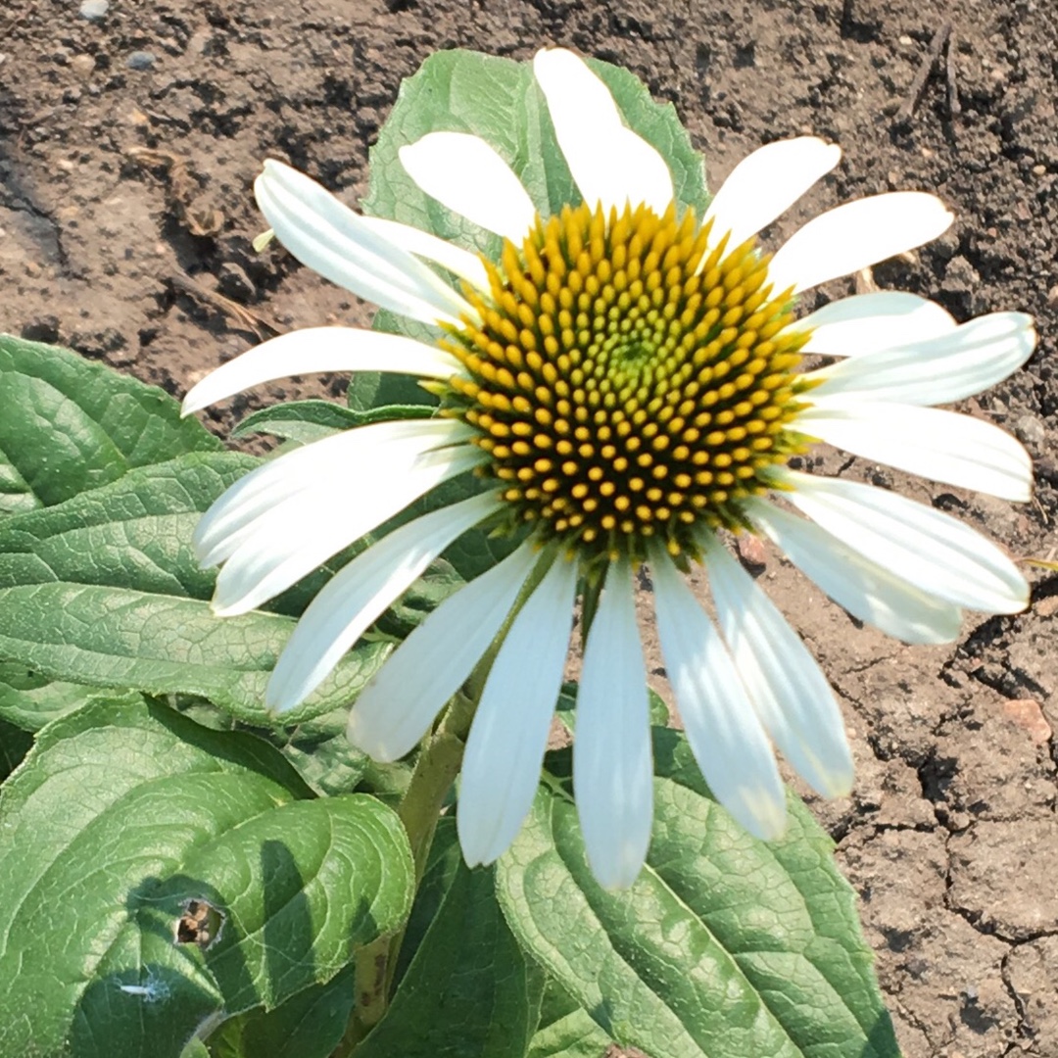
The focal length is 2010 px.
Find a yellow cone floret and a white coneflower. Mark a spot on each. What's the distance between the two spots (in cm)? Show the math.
Yellow cone floret: pixel (626, 379), depth ≈ 20.9 cm
White coneflower: pixel (622, 462), depth ≈ 20.5 cm
Offset across the image ≈ 0.9 cm
Depth offset = 20.9 − 20.5 = 0.4 cm
Total distance = √(offset across the image² + depth offset²) = √(0.9² + 0.4²) = 1.0 cm
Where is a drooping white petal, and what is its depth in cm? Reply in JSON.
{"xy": [615, 741], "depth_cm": 19.7}
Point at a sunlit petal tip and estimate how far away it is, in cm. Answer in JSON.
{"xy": [352, 249], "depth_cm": 21.0}
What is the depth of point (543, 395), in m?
0.208
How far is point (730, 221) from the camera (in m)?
0.226
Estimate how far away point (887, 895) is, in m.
0.322
